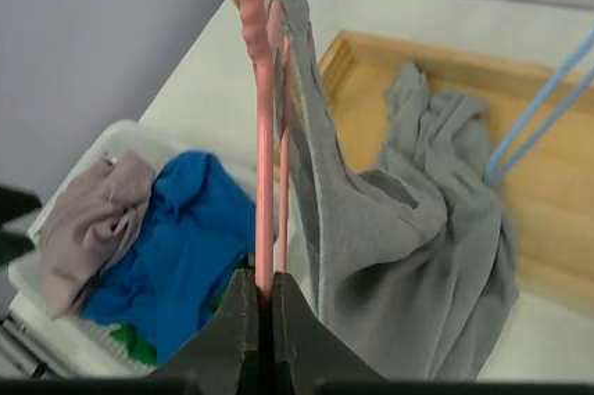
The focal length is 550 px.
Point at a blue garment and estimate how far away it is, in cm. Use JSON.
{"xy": [199, 227], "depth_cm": 62.3}
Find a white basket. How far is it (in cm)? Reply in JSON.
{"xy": [96, 352], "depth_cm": 60.2}
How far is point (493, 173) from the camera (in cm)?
60.5
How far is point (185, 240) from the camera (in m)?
0.590
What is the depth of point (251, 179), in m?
0.631
